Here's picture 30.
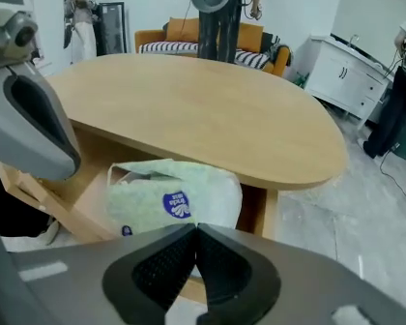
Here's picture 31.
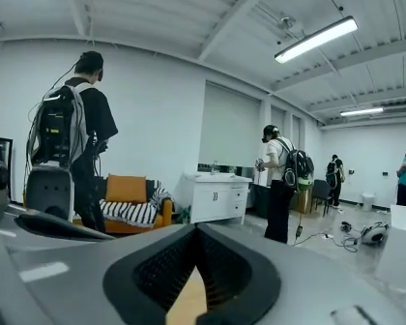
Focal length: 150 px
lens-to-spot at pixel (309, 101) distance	335.8 cm
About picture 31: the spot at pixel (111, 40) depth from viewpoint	155.0 cm
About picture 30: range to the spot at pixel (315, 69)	114.5 cm
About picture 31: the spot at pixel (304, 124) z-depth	378.9 cm
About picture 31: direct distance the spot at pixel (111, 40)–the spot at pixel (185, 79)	135.2 cm
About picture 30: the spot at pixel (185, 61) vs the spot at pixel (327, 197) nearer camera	the spot at pixel (185, 61)
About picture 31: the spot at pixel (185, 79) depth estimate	229.3 cm
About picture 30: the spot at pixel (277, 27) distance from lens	129.0 cm
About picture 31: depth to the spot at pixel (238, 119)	300.0 cm
